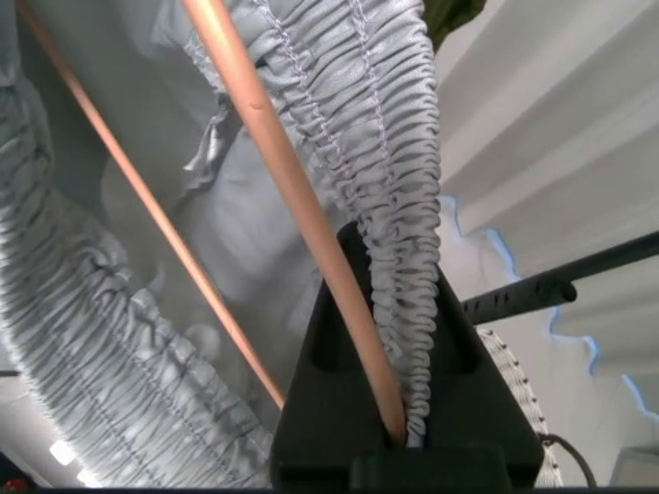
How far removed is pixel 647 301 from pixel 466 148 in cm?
64.0

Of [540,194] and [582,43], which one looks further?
[540,194]

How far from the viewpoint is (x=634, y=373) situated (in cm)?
139.4

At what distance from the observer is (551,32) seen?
88.8 centimetres

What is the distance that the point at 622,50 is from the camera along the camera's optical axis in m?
0.811

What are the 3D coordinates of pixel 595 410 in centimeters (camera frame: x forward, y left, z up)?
(143.6, -88.2, -54.5)

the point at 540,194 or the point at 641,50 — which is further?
the point at 540,194

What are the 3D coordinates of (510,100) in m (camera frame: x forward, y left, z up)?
(1.060, -0.437, 0.353)

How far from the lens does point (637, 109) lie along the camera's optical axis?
2.833 ft

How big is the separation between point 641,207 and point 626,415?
0.862 meters

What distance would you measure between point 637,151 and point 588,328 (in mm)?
690

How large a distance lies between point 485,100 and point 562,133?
0.205m

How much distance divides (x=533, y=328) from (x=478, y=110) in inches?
29.92

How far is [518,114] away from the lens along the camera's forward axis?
106.6 centimetres

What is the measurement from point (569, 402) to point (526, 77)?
103.7cm

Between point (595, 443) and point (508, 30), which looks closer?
point (508, 30)

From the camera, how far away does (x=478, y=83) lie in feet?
3.574

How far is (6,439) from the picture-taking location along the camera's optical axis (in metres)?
0.704

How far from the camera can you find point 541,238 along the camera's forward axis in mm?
1290

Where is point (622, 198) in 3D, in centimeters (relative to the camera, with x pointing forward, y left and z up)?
(102.4, -69.3, 11.5)

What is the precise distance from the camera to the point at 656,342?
1237mm
